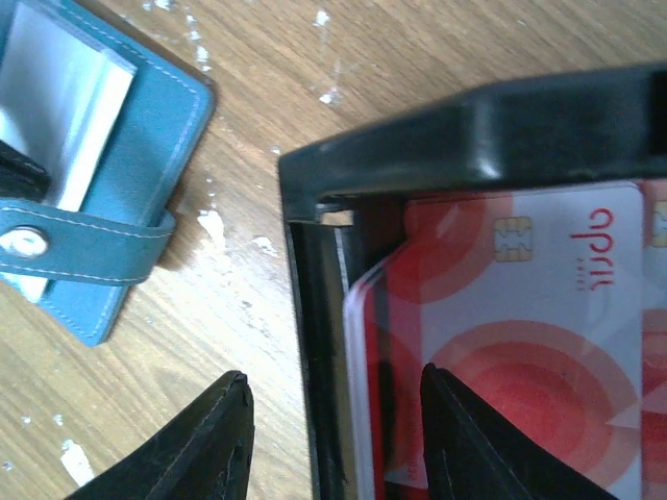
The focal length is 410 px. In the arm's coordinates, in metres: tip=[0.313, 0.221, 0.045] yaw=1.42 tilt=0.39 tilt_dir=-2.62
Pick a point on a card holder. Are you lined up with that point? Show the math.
Card holder: pixel (98, 250)
Going straight down, the gripper lands at: (363, 341)
Error right in the image: about -0.070 m
Error up in the image: about 0.031 m
Image right, in the arm's axes = (cos(yaw), sin(yaw)) = (cos(1.42), sin(1.42)) = (0.150, 0.989)
Image up, in the arm's axes = (-sin(yaw), cos(yaw)) = (-0.989, 0.150)
Move = error right * image right + error up * image up = -0.070 * (0.150, 0.989) + 0.031 * (-0.989, 0.150) = (-0.041, -0.065) m
New position = tip + move = (0.313, 0.221) + (-0.041, -0.065) = (0.272, 0.156) m
Length of the move = sqrt((-0.041)^2 + (-0.065)^2) = 0.077 m
Lined up (within 0.02 m)? 0.077 >= 0.02, so no
